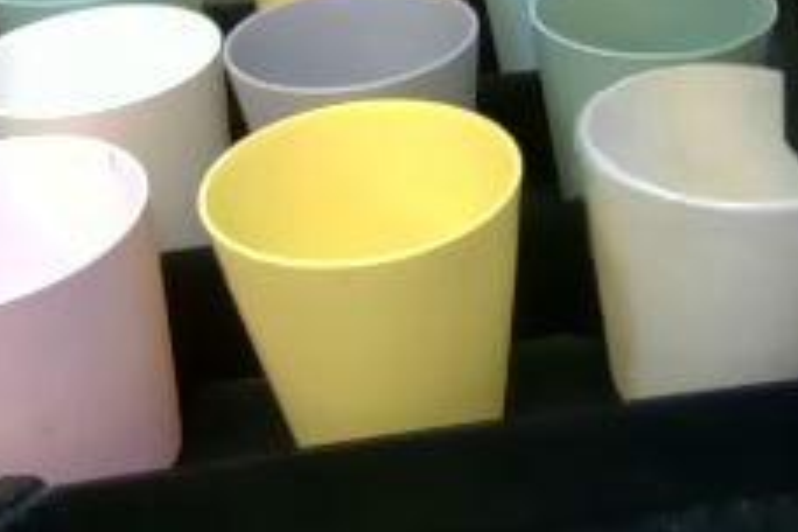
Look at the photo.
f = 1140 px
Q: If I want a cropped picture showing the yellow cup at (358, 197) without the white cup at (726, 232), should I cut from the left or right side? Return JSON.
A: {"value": "right"}
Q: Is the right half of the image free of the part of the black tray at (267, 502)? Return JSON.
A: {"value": "yes"}
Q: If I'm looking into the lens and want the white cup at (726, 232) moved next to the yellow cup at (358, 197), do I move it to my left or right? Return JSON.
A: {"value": "right"}
